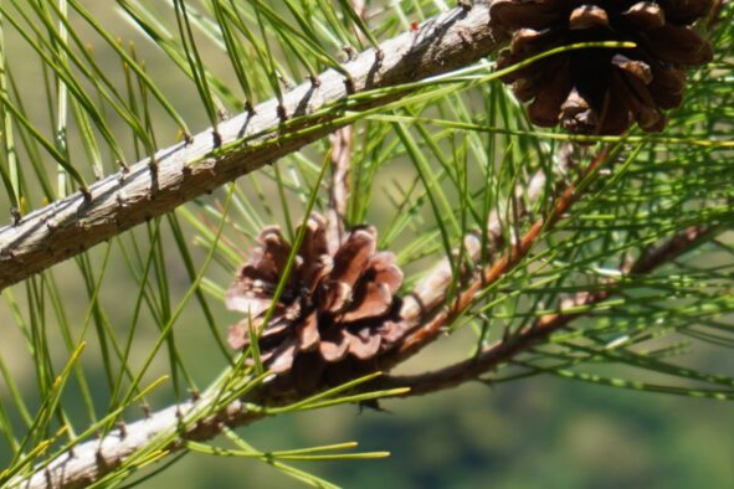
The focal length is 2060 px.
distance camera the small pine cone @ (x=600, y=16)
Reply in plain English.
Somewhere near 423 millimeters.

